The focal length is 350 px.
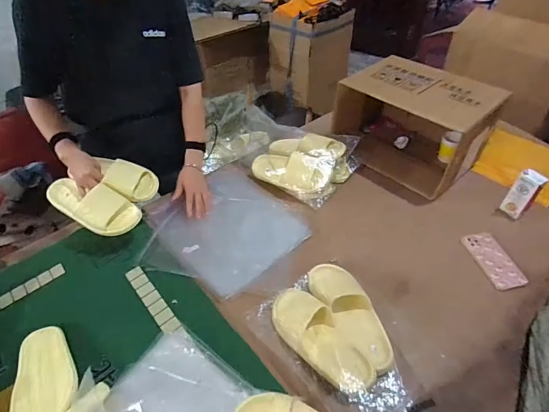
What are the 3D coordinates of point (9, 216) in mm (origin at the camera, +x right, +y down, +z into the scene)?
(-853, 33, 1125)

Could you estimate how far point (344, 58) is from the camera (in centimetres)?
204.9

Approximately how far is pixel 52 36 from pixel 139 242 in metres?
0.533

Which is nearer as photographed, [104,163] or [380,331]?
[380,331]

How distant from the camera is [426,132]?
42.76 inches

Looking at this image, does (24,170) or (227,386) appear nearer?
(227,386)

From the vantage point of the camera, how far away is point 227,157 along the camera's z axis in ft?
4.286

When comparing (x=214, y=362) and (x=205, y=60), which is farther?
(x=205, y=60)

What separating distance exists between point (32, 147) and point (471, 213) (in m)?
1.390

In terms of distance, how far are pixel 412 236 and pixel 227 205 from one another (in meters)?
0.515

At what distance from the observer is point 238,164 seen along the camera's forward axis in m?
1.111

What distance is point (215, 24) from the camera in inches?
82.68

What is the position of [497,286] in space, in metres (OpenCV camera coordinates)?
(0.500, 0.180, 0.783)

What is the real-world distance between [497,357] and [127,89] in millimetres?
1093

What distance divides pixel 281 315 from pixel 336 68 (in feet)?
5.648

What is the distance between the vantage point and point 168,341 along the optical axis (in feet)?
2.295

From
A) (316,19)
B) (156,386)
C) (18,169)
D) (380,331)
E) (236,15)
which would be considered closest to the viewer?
(156,386)

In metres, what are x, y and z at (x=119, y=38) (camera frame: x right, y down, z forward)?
(-0.399, -0.432, 0.901)

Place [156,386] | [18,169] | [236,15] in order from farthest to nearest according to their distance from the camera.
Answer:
1. [236,15]
2. [18,169]
3. [156,386]

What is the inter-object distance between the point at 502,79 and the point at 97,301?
2026 millimetres

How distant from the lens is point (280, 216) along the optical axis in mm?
973

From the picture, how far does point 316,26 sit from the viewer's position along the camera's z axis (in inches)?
73.08

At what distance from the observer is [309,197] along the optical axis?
0.961 metres
